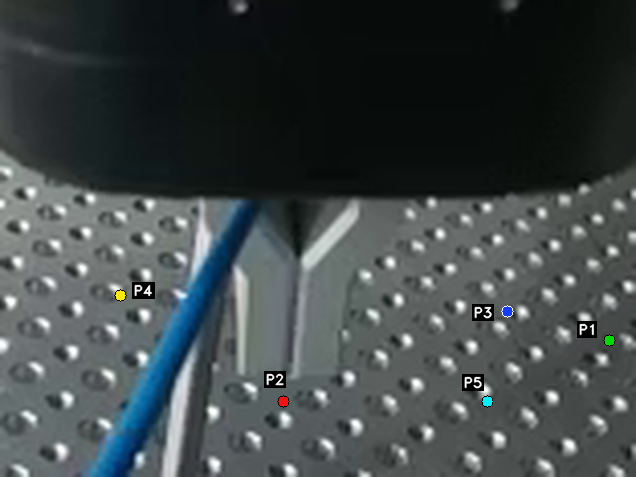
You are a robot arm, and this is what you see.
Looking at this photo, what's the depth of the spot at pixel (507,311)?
approx. 40.1 cm
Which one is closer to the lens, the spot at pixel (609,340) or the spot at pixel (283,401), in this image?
the spot at pixel (283,401)
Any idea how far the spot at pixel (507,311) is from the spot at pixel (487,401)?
approx. 4.9 cm
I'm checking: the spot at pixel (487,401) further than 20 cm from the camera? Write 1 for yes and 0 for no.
1
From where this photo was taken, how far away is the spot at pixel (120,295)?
approx. 37.1 cm
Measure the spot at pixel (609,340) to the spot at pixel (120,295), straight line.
approx. 15.3 cm
